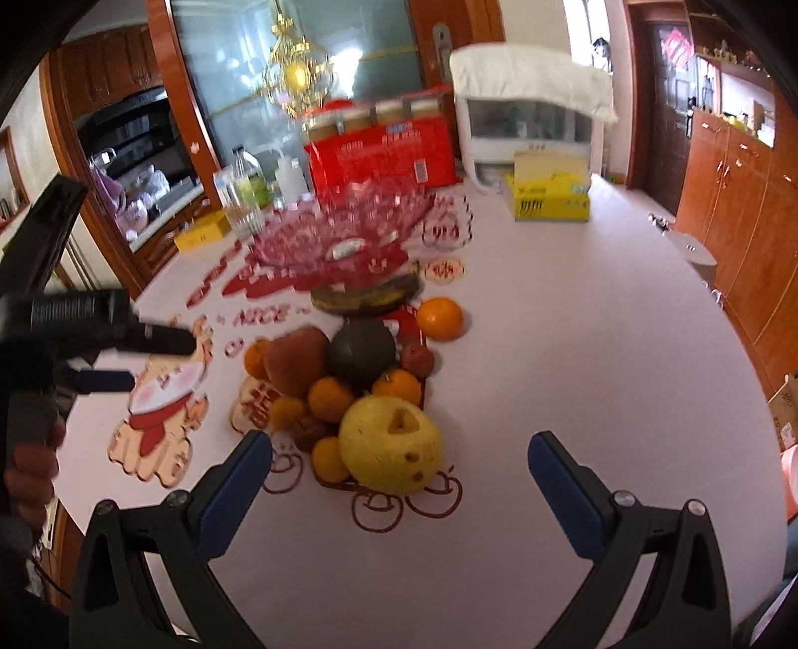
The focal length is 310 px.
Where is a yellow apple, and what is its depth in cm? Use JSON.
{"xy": [392, 449], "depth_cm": 17.6}
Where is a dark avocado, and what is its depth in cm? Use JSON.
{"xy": [361, 350], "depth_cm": 24.6}
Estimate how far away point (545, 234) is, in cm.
39.9
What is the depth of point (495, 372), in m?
0.27
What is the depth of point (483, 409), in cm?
24.4
